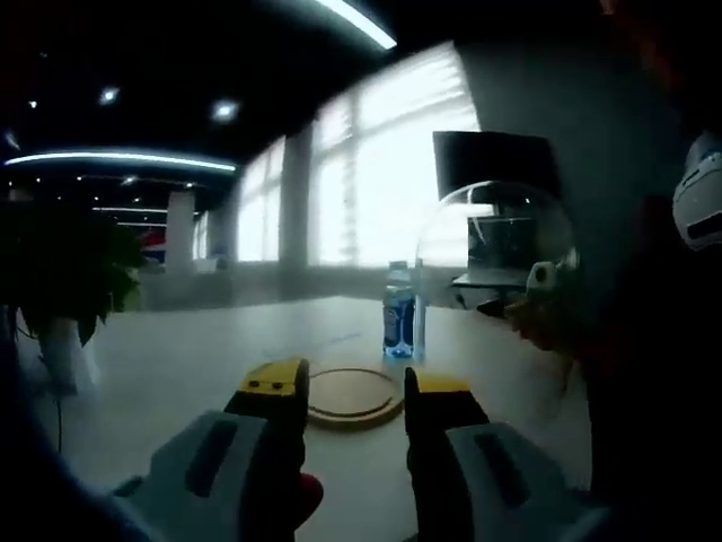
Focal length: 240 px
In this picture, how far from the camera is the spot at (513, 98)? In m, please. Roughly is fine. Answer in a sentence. The scene depth at the spot at (513, 98) is 1.1m.
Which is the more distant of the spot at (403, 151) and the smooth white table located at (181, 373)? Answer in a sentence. Of the spot at (403, 151) and the smooth white table located at (181, 373), the camera is farther from the spot at (403, 151).
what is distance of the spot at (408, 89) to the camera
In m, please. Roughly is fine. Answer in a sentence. In camera coordinates, the spot at (408, 89) has a depth of 1.7m.
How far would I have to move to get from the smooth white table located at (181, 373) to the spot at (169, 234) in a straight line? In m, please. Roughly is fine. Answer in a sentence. Measured point to point, the smooth white table located at (181, 373) and the spot at (169, 234) are 5.0m apart.
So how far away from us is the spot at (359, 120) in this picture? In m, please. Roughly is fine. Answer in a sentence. From the viewpoint of this photo, the spot at (359, 120) is 2.0m away.
